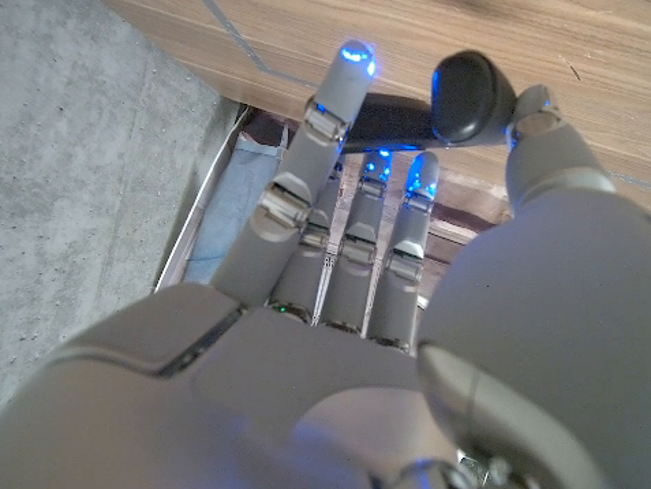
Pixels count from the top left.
How far back is the spot at <254, 104> relative to the spot at <421, 73>, as seen by the camera in m? A rough figure will do. Answer: Around 0.41 m
How far back is the spot at <34, 49> relative to the spot at <520, 32>, as seen by the camera in m? A rough figure will do. Answer: Around 0.23 m
camera to the spot at <77, 84> distance pls
Report lengths in m. A rough figure will do. Answer: Around 0.50 m
How much distance separates the camera from the spot at <223, 40> in m? A rough figure will do. Answer: Around 0.45 m
Report the depth value at the spot at <63, 21>. Report lengths in m. A rough figure will do. Answer: Around 0.46 m
Estimate the true distance between the spot at <34, 49> and the spot at <63, 21>. Report lengths in m. A rough figure will do. Answer: Around 0.05 m
